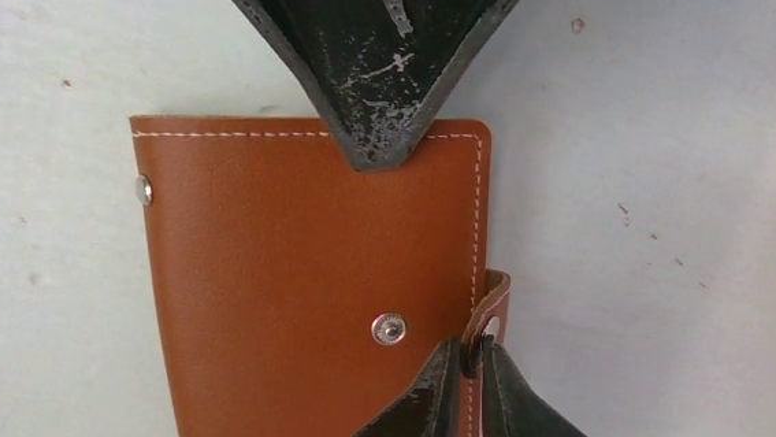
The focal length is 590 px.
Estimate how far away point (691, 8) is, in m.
0.172
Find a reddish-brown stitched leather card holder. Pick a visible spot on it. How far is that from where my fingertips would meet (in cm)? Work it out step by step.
Where the fingertips would meet: pixel (469, 352), depth ≈ 14.9 cm
Reddish-brown stitched leather card holder: pixel (303, 247), depth ≈ 14.0 cm
Forward = object depth - fingertip depth = 14.0 - 14.9 = -0.9 cm
Right of the fingertips ≈ -3.9 cm
Down from the fingertips ≈ -2.6 cm
Distance = √(forward² + right² + down²) = √((-0.9)² + (-3.9)² + (-2.6)²) = 4.8 cm
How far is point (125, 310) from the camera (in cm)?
14.6
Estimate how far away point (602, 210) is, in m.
0.184
